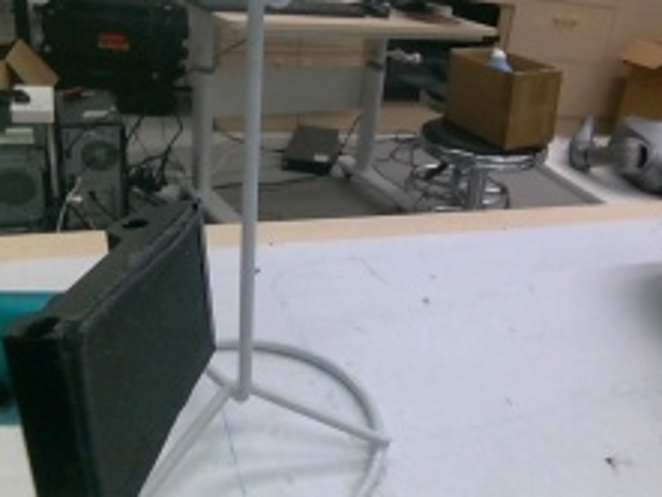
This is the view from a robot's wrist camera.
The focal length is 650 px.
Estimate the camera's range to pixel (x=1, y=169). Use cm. 137.8
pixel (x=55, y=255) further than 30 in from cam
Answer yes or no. No.
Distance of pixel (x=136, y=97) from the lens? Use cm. 269.1
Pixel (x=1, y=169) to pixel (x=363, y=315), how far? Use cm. 121.0
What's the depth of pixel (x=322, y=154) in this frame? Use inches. 93.2
